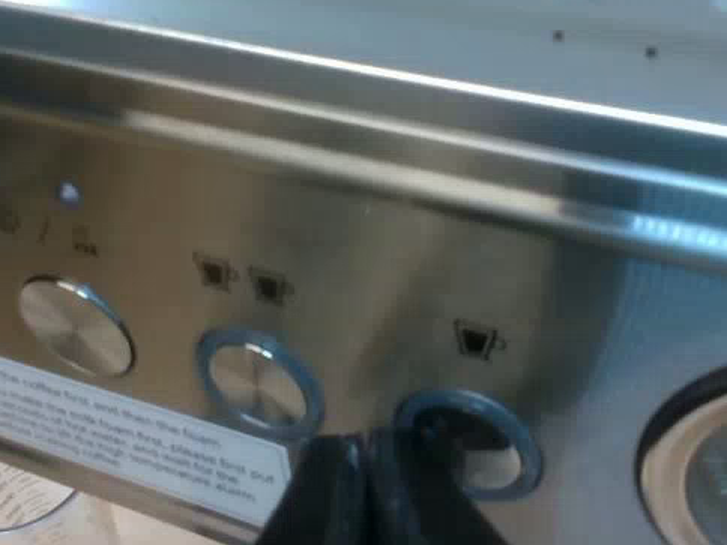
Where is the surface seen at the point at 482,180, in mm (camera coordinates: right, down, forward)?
(12, -9, 94)

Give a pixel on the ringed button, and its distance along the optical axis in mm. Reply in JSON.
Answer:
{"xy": [467, 439], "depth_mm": 119}

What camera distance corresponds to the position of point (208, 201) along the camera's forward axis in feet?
0.36

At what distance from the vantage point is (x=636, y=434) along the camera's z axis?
0.11 m

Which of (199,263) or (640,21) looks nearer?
(640,21)

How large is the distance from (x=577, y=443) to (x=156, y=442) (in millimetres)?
72

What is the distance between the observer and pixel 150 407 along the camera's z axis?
0.14 m

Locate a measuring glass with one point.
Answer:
(18, 526)

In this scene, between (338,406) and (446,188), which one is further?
(338,406)

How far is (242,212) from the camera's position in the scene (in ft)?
0.36

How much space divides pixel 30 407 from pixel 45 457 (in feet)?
0.05

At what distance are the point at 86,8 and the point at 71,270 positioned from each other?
40 mm

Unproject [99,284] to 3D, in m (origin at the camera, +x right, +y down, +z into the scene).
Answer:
(-0.037, 0.002, 0.129)

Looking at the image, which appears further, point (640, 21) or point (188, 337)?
point (188, 337)

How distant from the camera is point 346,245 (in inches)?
4.18

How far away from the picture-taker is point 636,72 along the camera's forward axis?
8.9cm

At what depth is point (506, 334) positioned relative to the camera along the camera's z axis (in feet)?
0.34

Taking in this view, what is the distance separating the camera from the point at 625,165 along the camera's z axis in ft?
0.29

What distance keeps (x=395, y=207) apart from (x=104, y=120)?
1.46 inches
